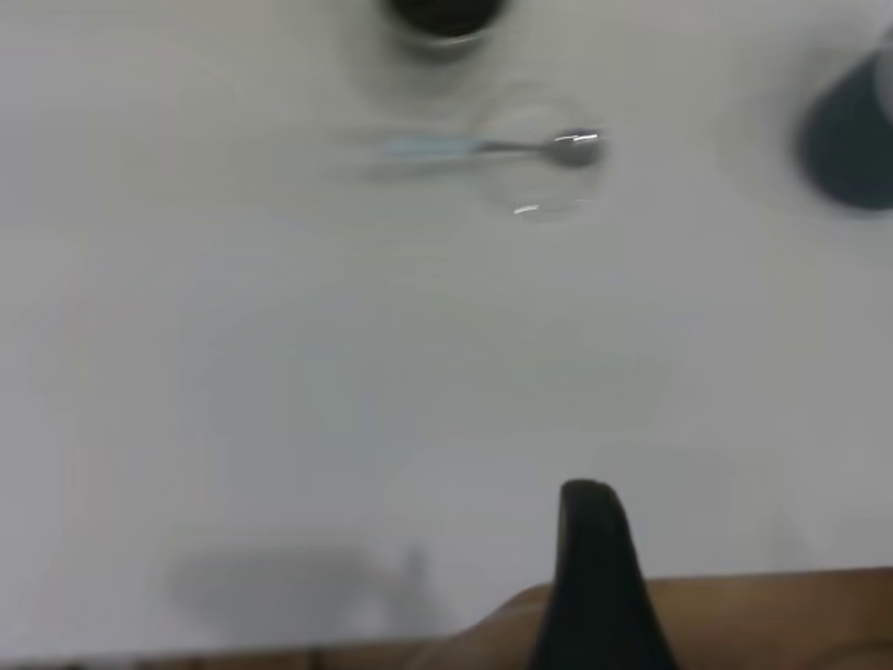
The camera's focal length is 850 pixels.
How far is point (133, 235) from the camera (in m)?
0.499
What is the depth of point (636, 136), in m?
0.554
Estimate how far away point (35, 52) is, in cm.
51.9
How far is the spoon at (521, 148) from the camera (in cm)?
54.3
